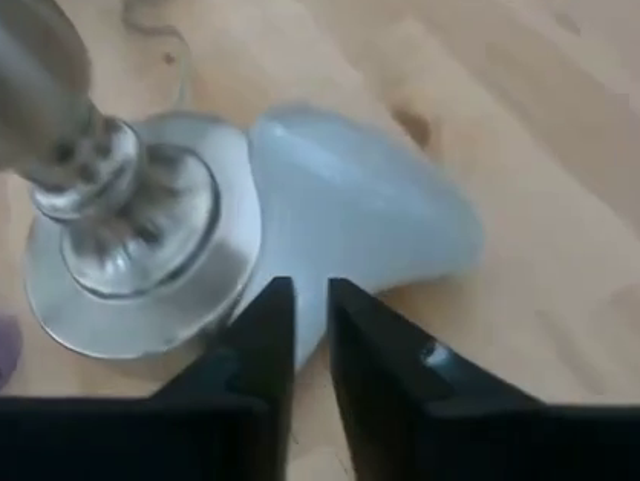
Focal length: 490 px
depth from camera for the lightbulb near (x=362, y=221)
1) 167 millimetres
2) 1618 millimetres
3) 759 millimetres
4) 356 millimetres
1) 167 millimetres
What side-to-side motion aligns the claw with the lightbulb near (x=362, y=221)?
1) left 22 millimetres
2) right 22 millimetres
2) right 22 millimetres
